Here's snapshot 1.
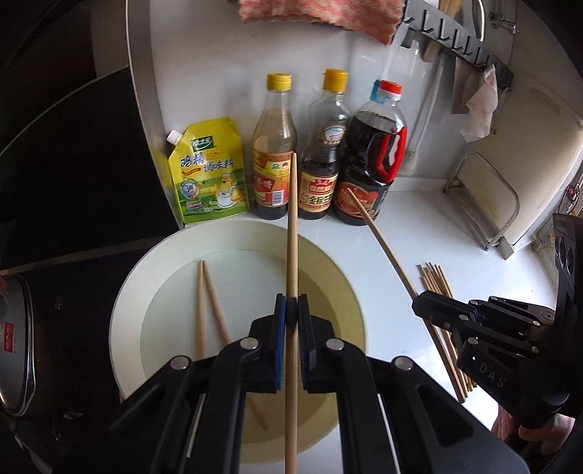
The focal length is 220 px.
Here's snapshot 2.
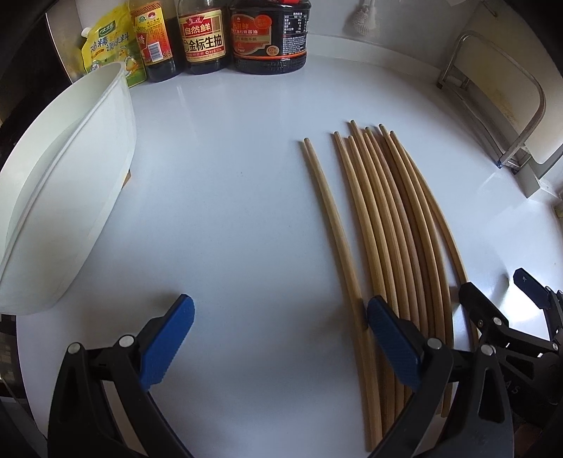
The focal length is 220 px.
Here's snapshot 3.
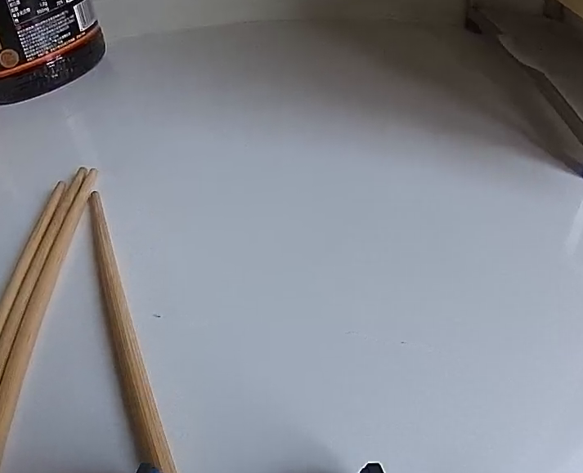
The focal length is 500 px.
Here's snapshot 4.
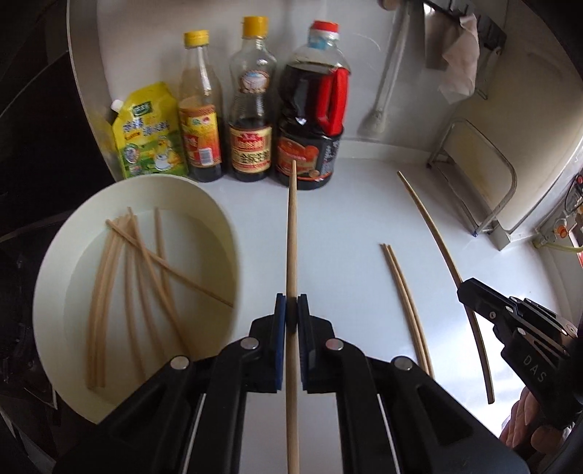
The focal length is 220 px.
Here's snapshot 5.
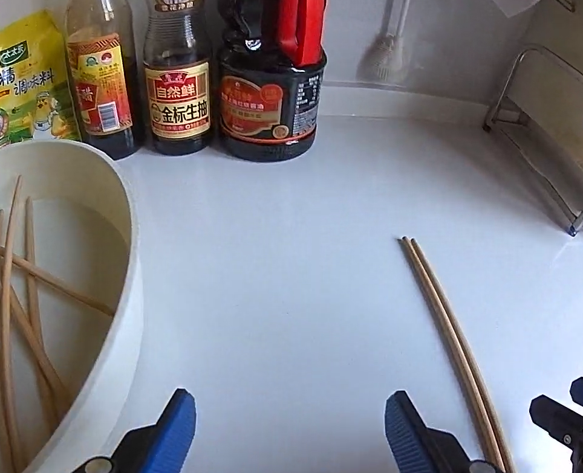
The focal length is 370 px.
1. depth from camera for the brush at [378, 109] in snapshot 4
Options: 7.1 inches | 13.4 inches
13.4 inches
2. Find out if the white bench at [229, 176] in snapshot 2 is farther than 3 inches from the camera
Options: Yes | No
Yes
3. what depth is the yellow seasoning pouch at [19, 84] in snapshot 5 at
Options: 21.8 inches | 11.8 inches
11.8 inches
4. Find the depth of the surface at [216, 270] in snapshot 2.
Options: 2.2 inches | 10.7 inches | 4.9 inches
4.9 inches
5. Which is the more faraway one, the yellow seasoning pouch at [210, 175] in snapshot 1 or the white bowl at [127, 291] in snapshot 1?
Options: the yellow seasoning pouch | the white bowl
the yellow seasoning pouch
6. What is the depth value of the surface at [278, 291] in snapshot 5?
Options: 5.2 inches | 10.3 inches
10.3 inches
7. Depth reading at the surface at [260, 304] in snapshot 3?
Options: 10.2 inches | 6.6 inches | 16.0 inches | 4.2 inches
6.6 inches
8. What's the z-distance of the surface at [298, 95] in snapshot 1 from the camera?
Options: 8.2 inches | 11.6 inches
11.6 inches
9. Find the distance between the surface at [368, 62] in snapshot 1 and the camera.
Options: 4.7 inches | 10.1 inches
10.1 inches
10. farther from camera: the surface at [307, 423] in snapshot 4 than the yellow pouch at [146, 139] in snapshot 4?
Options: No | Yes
No
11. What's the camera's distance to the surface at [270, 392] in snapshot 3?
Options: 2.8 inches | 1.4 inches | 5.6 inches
5.6 inches
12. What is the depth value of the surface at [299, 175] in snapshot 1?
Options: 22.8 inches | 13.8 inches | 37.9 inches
13.8 inches
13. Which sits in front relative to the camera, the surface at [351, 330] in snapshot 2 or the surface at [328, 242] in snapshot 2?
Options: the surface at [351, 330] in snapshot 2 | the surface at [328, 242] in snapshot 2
the surface at [351, 330] in snapshot 2
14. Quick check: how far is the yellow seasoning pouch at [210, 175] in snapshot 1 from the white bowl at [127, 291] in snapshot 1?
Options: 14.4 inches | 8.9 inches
8.9 inches
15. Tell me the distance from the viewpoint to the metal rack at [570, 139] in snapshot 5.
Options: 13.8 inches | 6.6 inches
13.8 inches
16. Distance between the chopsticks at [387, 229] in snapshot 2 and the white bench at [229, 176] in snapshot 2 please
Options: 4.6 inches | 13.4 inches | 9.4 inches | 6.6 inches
4.6 inches
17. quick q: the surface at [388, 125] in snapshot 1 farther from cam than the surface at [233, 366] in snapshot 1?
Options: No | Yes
Yes
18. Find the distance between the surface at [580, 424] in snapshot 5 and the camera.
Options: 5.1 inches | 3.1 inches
5.1 inches
